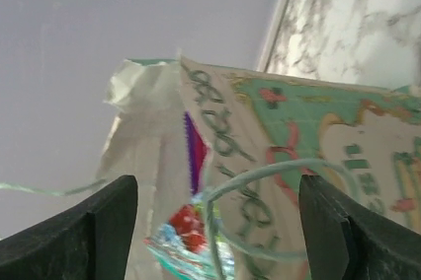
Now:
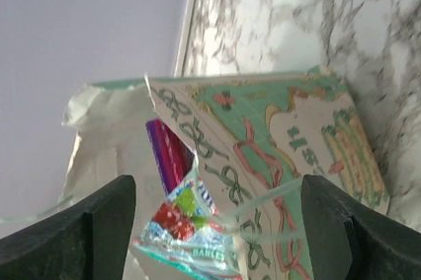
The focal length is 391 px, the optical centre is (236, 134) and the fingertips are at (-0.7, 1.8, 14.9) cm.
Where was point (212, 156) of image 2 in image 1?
[233, 155]
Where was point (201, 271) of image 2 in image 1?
out of view
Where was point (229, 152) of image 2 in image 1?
[257, 154]
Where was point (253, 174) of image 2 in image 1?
[282, 187]
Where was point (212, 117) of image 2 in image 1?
[250, 112]
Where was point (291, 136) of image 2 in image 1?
[348, 154]
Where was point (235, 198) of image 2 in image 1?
[248, 212]
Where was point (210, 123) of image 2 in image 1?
[245, 118]
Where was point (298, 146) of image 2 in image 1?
[355, 168]
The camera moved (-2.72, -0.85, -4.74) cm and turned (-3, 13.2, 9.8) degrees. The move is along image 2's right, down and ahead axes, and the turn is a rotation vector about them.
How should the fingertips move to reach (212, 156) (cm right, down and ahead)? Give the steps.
Match in image 1: (233, 155)
Lens distortion: small
With the camera's turn undone = (233, 155) rotated by (3, -13.2, -9.8) degrees = (144, 143)
Parallax in x = 144 − 212 = -68 px
Pixels from centre = 144 − 236 = -92 px
Depth = (focal length × move right − pixels from centre × move ahead) / parallax = (391 × (-2.72) − (-92) × (-4.74)) / (-68) = (-1063.52 − 436.08) / (-68) = -1499.6 / (-68) = 22.1 cm
Right of the camera = (x − centre x) × depth / focal length = (212 − 236) × 22.1 / 391 = -1.4 cm
Down from the camera = (y − centre y) × depth / focal length = (156 − 134) × 22.1 / 391 = 1.2 cm
From the fingertips = (right, down, depth) − fingertips = (-1.4, 1.2, 22.1) − (-0.7, 1.8, 14.9) = (-0.7, -0.6, 7.2) cm
Between the fingers? no
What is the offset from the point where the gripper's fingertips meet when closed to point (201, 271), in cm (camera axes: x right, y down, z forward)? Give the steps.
Match in image 1: out of view, so can't triangulate
Depth ≈ 27.3 cm
Right of the camera = (x − centre x) × depth / focal length = (201 − 236) × 27.3 / 391 = -2.4 cm
Down from the camera = (y − centre y) × depth / focal length = (271 − 134) × 27.3 / 391 = 9.6 cm
From the fingertips = (right, down, depth) − fingertips = (-2.4, 9.6, 27.3) − (-0.7, 1.8, 14.9) = (-1.7, 7.8, 12.4) cm
Between the fingers? no
